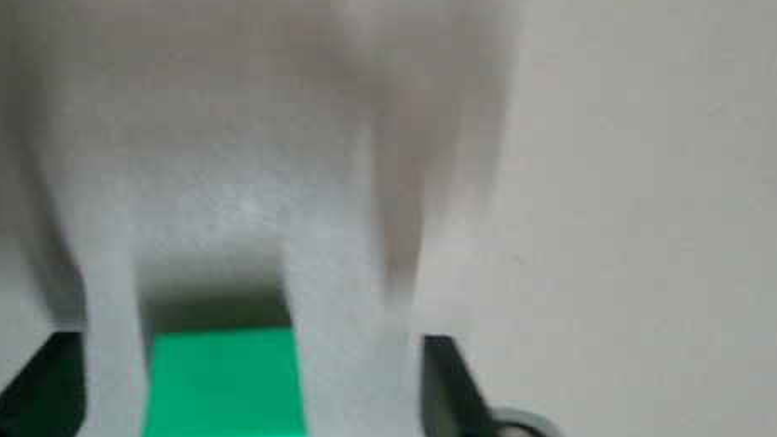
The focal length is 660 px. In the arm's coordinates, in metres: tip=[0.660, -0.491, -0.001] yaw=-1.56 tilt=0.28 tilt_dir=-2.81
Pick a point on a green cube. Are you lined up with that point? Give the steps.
Green cube: pixel (226, 436)
Going straight down, the gripper lands at: (254, 384)
Gap right in the picture ≈ -0.006 m
Gap up in the picture ≈ 0.016 m, after correcting for the viewing angle (in raw pixels, the point is below the landing spot)
Picture right, in the arm's axes = (cos(yaw), sin(yaw)) = (cos(-1.56), sin(-1.56)) = (0.011, -1.000)
Picture up, in the arm's axes = (-sin(yaw), cos(yaw)) = (1.000, 0.011)
Move = gap right · picture right + gap up · picture up = -0.006 · (0.011, -1.000) + 0.016 · (1.000, 0.011) = (0.016, 0.006) m
Target = tip + move = (0.660, -0.491) + (0.016, 0.006) = (0.676, -0.485) m
Length of the move = √(0.016² + 0.006²) = 0.017 m
Lined up (within 0.02 m)? 0.017 < 0.02, so yes
